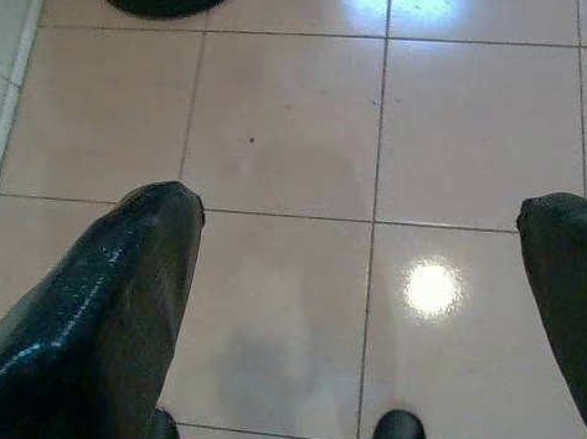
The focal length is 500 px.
(1) The point at (454, 186) — depth? In centimeters, please. Roughly is fine. Leave out the unit.
Solution: 69
(2) Is the separation between the point at (323, 419) and the camera under 40 centimeters? Yes or no?
Solution: no
(3) In the actual world, the point at (210, 380) is how far from the point at (192, 130)? In centimeters, please. Roughly is fine. Leave out the unit.
Solution: 36
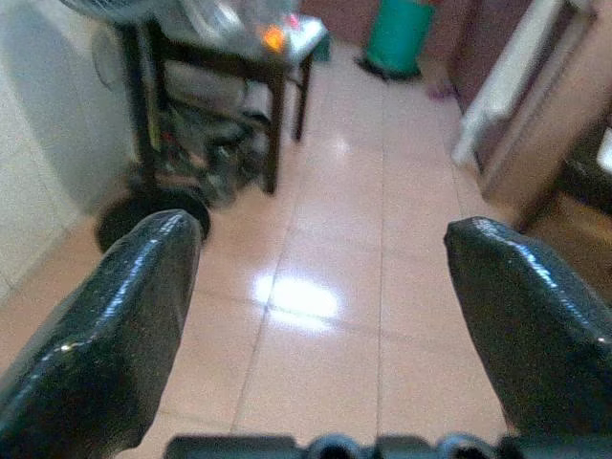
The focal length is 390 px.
(4) The point at (295, 63) — depth? In centimeters, please. Roughly is fine. Leave out the unit.
Solution: 98
(5) Is the separation between the point at (315, 355) and the camera under 40 centimeters? Yes or no?
Solution: no
(6) In the actual world, the point at (558, 37) is how far from the point at (242, 43)? In centimeters, please. Roughly is fine. Leave out the unit.
Solution: 93
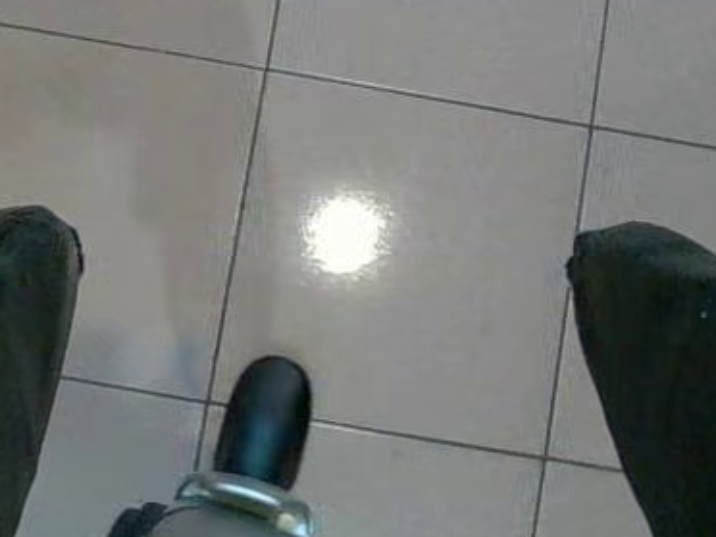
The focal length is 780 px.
(7) The point at (174, 447) — depth? In centimeters, please. Roughly is fine. Leave out the unit.
Solution: 66
(8) Is the separation between the point at (588, 156) and the camera under 100 centimeters? Yes or no?
Solution: yes
(9) In the actual world, the point at (664, 149) is how far from the point at (393, 154)? In centimeters, please. Roughly is fine. Leave out the unit.
Solution: 24
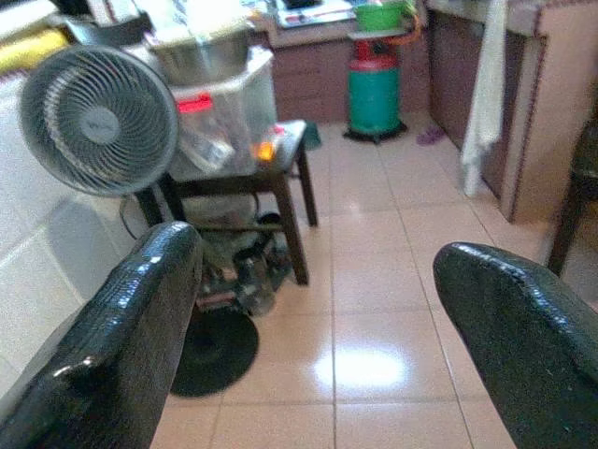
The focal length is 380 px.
(10) The point at (522, 103) — depth? In centimeters, please. Roughly is fine. Leave out the unit.
Solution: 117
(11) Is the separation between the point at (176, 109) and the camera under 140 centimeters? Yes or no?
Solution: yes
(12) In the actual world, the point at (257, 94) is how far from the point at (15, 276)? In centimeters, please. Roughly is fine. Leave out the unit.
Solution: 70
